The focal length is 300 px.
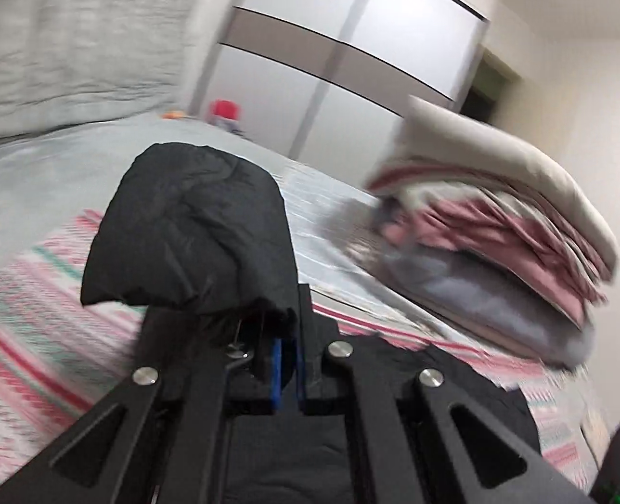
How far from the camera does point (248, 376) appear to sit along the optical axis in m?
0.074

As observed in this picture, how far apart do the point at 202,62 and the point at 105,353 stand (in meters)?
2.018

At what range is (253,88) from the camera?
1.735 metres

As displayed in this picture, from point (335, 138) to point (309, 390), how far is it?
1959mm

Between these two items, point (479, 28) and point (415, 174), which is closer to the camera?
point (415, 174)

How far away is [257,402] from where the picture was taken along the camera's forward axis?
66 millimetres

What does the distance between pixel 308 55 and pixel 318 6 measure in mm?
410

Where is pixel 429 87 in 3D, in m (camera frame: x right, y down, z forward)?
(0.863, -1.124, 1.722)

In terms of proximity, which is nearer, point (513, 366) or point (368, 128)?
point (513, 366)

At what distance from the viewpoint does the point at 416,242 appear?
1.864ft

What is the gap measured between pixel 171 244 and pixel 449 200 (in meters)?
0.568

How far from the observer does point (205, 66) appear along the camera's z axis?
166.4cm

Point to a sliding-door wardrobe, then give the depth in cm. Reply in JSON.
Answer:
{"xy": [348, 40], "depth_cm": 162.8}

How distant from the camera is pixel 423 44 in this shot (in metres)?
1.616

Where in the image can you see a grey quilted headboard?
[40,26]

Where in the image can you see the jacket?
(482,392)

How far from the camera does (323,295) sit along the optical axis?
0.530m

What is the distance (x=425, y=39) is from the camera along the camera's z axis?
1.597 m

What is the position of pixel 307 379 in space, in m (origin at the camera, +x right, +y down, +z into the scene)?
(0.000, 0.033, 0.072)

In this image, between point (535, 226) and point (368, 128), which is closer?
point (535, 226)
